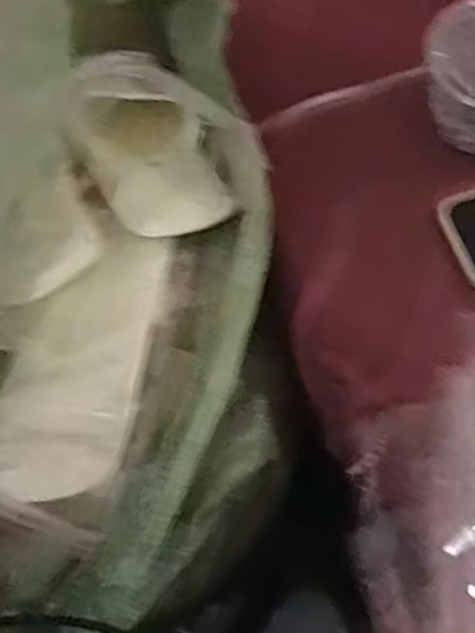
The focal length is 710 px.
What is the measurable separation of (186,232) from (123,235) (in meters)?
0.047

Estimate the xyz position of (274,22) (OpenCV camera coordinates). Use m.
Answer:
(0.036, -0.288, 0.678)

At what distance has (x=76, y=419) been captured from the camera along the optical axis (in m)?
0.446

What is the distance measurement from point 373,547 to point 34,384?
23.7 centimetres

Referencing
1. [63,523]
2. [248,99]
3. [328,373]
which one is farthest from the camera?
[248,99]

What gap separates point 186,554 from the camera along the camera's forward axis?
490 millimetres

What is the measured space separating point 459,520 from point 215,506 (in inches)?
6.47

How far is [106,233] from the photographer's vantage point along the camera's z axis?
0.535 metres

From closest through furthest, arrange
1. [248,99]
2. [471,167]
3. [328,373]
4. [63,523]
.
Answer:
[63,523], [328,373], [471,167], [248,99]

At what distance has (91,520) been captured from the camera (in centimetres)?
43.1

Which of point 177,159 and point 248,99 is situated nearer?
point 177,159

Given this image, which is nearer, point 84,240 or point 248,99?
point 84,240

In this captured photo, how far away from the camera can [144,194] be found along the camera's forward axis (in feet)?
1.825

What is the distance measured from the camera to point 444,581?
0.417 meters

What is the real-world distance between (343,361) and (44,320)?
206 millimetres

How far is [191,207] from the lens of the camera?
55.8cm

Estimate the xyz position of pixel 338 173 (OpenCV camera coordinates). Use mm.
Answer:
(83, -118, 573)

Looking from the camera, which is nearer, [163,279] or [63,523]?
[63,523]

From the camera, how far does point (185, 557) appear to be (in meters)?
0.489

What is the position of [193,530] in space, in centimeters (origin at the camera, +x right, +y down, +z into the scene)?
(-2.8, 14.4, 49.0)

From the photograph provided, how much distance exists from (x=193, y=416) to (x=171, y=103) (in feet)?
0.926

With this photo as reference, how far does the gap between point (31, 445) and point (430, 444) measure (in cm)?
24.6

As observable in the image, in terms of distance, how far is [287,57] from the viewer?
0.693 m
